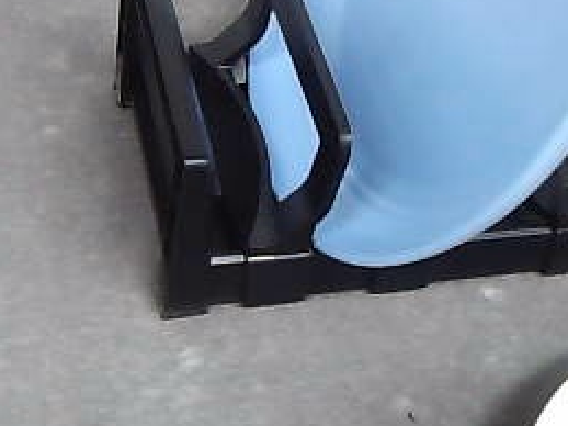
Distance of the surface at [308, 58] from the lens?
Approx. 34.3 centimeters

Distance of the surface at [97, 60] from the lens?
Approx. 43.6 centimeters

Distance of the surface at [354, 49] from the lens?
Approx. 39.3 centimeters

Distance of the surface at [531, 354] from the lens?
Approx. 37.2 centimeters

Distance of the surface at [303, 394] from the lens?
Approx. 34.3 centimeters

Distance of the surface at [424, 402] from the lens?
Approx. 35.0 centimeters

